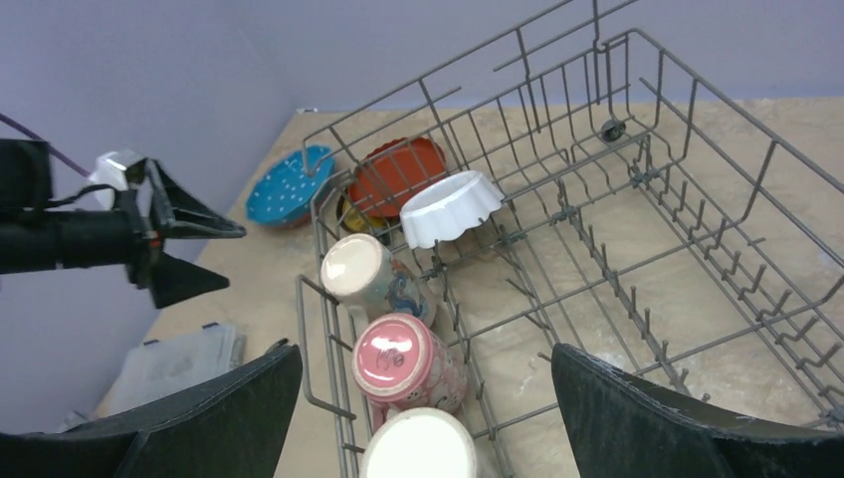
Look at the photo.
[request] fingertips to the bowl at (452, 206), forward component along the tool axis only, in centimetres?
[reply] That'd be 32.1 cm.
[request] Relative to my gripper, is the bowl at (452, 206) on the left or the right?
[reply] Confirmed: right.
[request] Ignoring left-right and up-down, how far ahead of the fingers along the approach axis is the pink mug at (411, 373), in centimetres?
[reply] 12.8 cm from the fingertips.
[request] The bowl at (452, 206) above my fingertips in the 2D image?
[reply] Yes.
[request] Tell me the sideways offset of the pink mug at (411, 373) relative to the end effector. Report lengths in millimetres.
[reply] 12 mm to the left, approximately.
